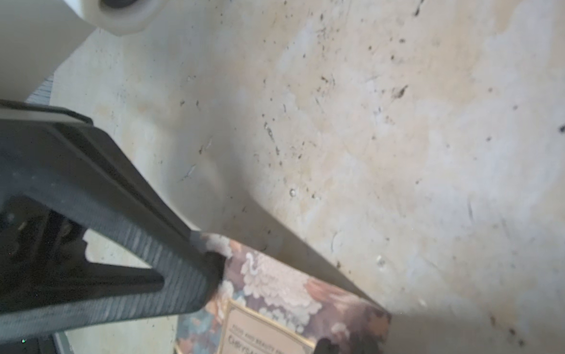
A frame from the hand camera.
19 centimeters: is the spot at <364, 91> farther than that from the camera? nope
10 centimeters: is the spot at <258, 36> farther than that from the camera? yep
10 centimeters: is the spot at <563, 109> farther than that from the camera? nope
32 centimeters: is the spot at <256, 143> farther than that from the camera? nope
